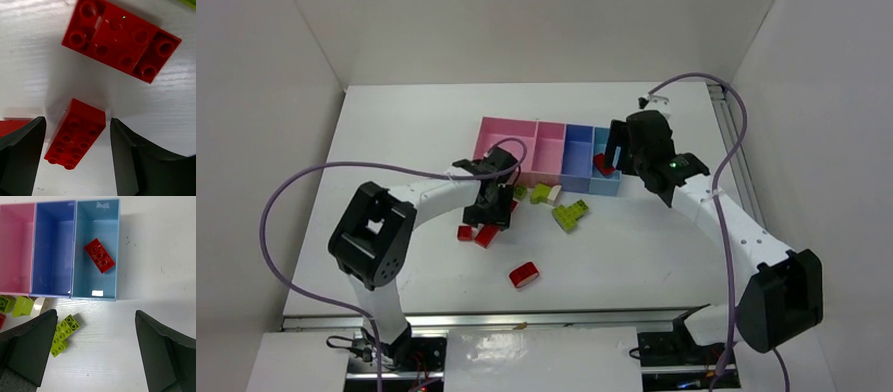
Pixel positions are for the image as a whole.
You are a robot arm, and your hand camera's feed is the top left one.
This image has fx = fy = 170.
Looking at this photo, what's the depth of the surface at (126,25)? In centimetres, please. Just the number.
10

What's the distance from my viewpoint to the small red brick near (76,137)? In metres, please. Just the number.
0.14

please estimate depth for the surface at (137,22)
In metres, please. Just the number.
0.10

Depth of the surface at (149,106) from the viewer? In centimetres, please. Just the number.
15

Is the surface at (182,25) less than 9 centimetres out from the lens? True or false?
False

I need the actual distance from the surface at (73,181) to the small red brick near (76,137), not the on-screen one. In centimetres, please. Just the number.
10

